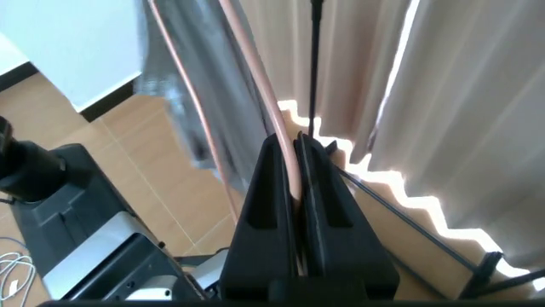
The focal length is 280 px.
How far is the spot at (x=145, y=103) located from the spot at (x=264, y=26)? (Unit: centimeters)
99.3 centimeters
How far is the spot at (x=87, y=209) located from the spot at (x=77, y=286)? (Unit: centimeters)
11.5 centimeters
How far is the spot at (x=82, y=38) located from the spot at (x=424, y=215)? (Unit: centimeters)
186.7 centimeters
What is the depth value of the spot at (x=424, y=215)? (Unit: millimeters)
1085 millimeters
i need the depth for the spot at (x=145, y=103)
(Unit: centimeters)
164.9 centimeters
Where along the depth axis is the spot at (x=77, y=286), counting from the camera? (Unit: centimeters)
37.7 centimeters
